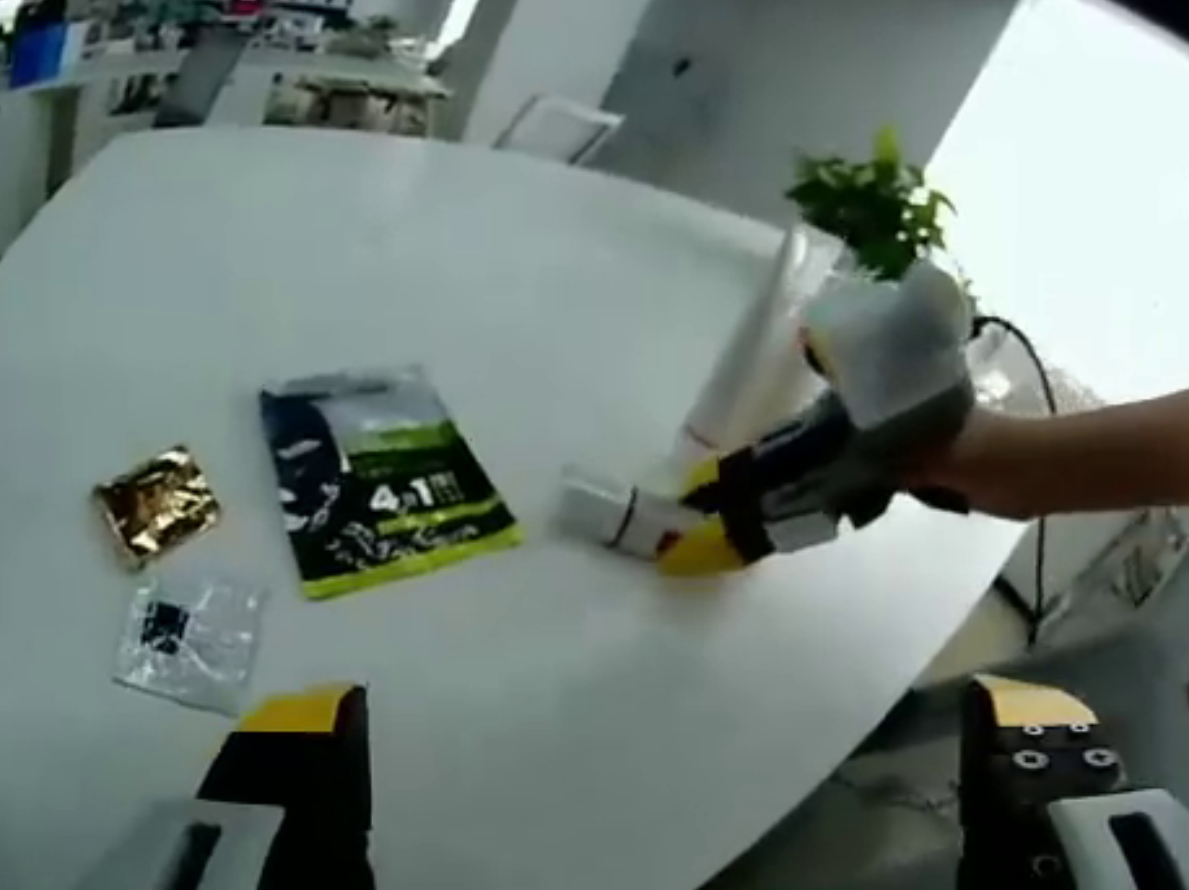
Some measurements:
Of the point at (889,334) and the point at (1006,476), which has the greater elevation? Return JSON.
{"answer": "point at (889,334)"}
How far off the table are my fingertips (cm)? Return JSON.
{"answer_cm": 10.7}
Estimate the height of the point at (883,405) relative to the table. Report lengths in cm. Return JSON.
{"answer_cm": 14.7}
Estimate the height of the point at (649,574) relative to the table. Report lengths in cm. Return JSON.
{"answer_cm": 0.0}
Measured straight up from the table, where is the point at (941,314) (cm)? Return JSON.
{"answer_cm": 19.5}
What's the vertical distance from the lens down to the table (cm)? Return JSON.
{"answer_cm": 21.4}
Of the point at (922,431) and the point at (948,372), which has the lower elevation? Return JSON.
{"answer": "point at (922,431)"}
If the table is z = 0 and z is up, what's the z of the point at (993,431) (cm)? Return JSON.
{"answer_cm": 16.3}
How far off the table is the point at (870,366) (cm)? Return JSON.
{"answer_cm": 15.8}
